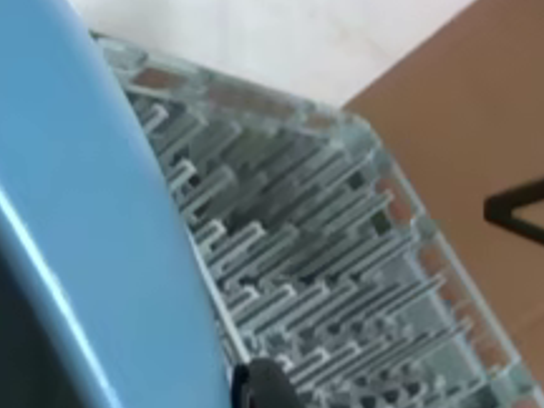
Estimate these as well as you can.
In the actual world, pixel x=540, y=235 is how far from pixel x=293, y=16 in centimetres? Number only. 55.6
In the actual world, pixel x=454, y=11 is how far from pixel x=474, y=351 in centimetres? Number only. 51.9
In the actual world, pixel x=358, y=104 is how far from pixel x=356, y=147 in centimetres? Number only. 30.9
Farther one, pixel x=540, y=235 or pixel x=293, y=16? pixel x=293, y=16
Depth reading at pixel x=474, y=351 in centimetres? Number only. 91.4
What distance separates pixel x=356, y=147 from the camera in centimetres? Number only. 96.3
